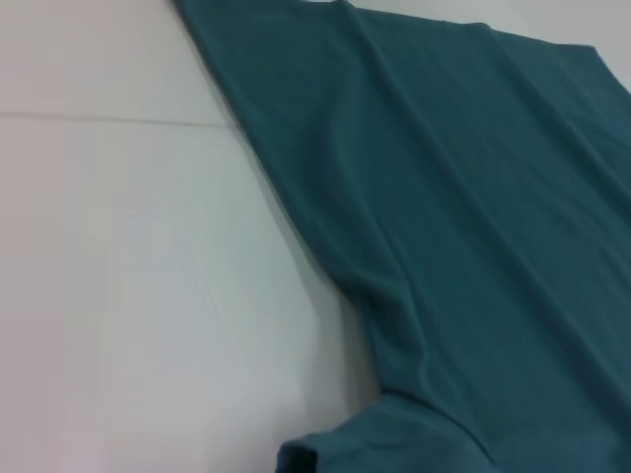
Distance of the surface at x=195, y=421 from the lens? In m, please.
0.272 meters
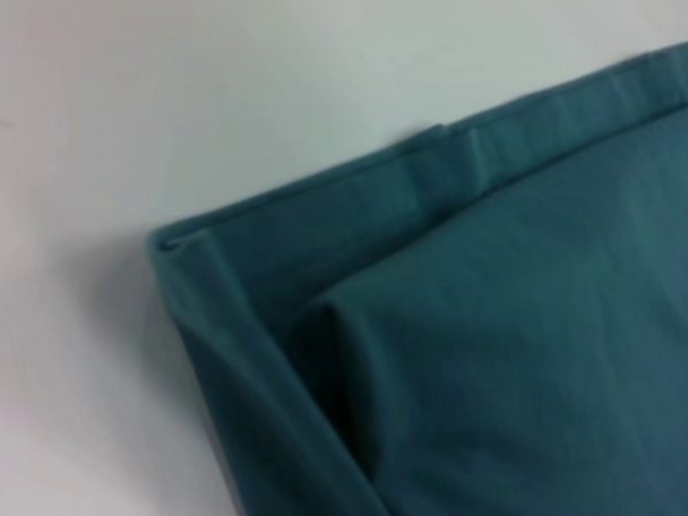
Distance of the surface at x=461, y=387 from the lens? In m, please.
0.211 meters
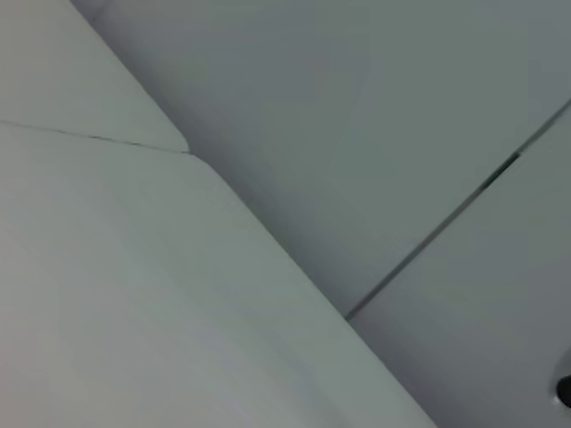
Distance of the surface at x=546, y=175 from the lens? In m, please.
0.845 meters
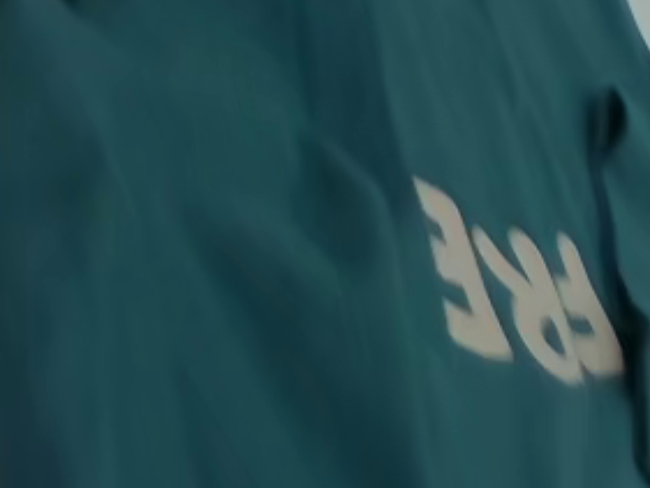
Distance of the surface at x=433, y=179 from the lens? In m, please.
0.396 meters
